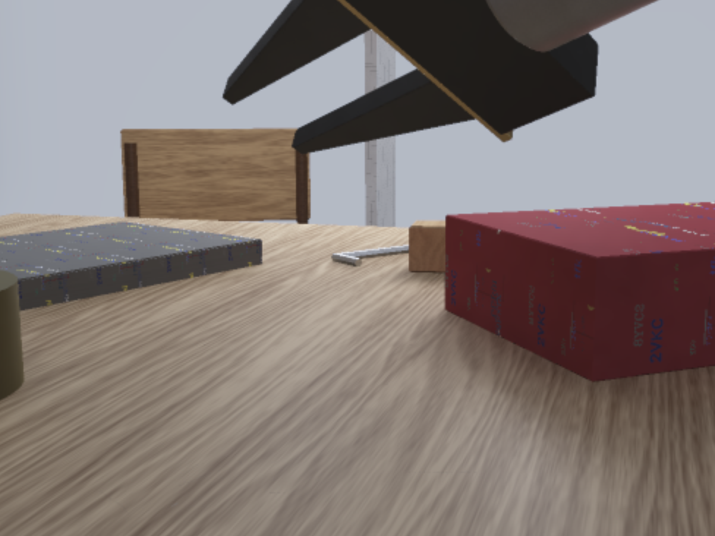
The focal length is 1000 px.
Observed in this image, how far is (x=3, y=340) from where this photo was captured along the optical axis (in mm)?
456

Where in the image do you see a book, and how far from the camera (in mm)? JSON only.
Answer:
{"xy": [100, 258], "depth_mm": 704}

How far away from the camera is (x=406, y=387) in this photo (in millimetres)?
464

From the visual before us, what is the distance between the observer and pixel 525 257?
1.706 ft

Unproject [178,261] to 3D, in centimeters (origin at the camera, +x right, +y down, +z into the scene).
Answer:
(-12.7, -0.5, 72.5)

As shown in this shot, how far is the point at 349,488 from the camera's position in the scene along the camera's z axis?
0.35 meters

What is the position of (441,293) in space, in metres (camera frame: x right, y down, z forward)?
(0.057, 0.017, 0.674)

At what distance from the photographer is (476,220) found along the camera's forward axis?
23.02 inches

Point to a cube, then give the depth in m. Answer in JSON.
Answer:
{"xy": [427, 246], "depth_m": 0.746}

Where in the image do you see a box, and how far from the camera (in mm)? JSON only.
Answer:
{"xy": [680, 284], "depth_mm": 474}

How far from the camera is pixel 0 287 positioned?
45.9 centimetres

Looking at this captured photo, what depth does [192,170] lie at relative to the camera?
2321 mm

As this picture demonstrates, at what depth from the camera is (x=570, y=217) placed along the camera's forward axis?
1.958 feet
